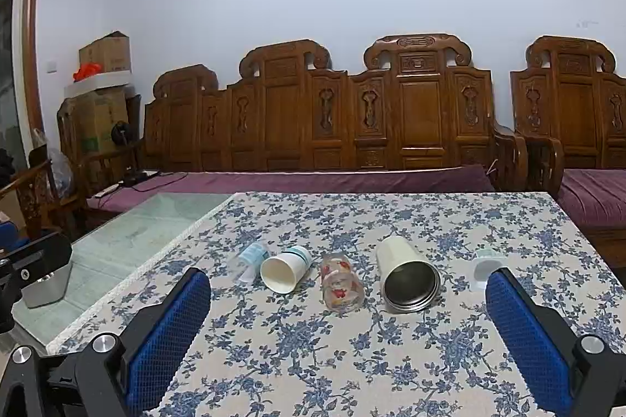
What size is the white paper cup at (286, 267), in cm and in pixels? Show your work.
True span ≈ 10.0 cm
Edge pixels: (267, 287), (305, 248)
Span in the image = √((305 - 267)² + (287 - 248)²) = 54 px
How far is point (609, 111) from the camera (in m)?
1.31
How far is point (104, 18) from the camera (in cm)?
197.3
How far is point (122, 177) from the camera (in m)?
1.76
